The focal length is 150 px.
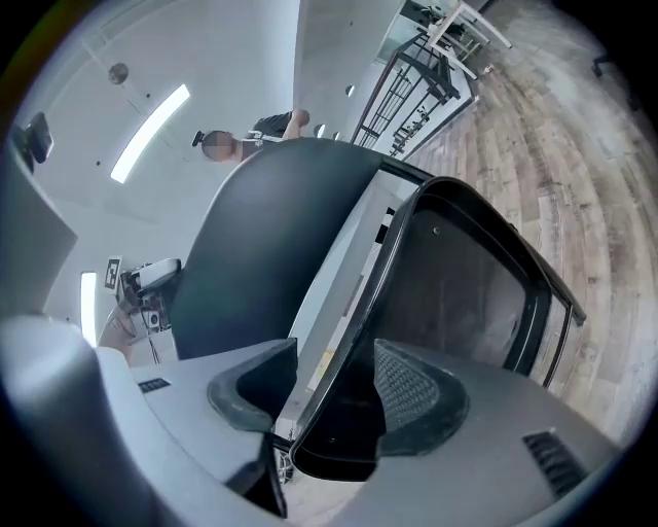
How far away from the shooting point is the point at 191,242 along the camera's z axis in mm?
3079
